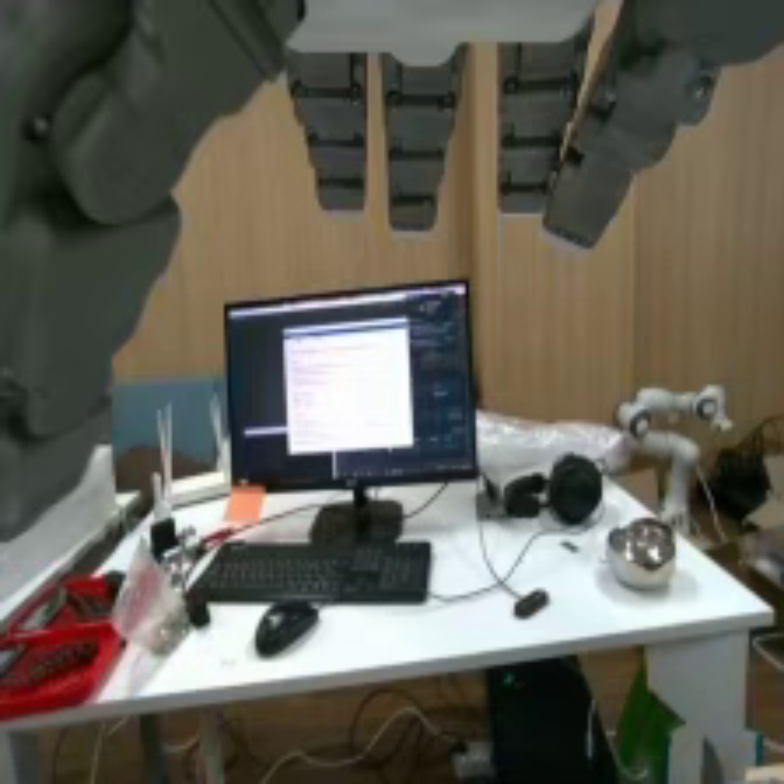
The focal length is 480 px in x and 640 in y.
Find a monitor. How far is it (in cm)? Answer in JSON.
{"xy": [355, 390], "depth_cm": 106.0}
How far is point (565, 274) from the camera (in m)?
2.60
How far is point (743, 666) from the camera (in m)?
0.76
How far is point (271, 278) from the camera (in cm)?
280.1
